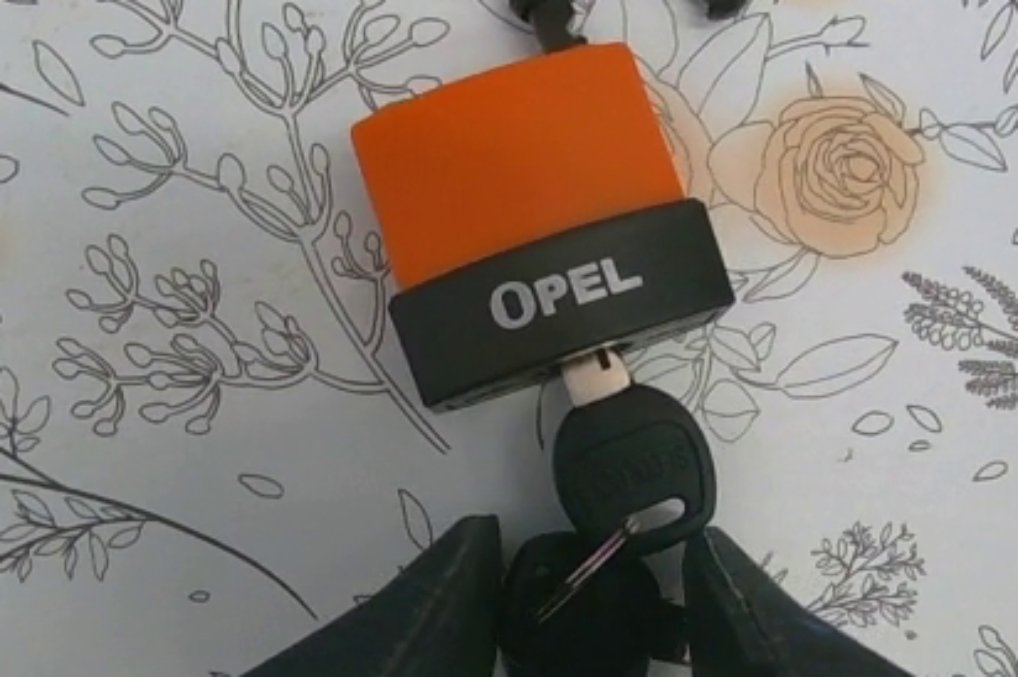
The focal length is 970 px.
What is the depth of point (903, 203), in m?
0.16
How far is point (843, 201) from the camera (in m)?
0.16
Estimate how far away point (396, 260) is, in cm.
13.3
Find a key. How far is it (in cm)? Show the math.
Position in the image: (633, 458)
Opposite edges: (554, 453), (710, 453)
Apparent size = 710 - 554 = 156 px
Physical size: about 2.2 cm
Depth = focal length * physical size / apparent size = 970 * 2.2 / 156 = 13.7 cm
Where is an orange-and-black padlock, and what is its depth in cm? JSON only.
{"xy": [547, 235], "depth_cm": 12.8}
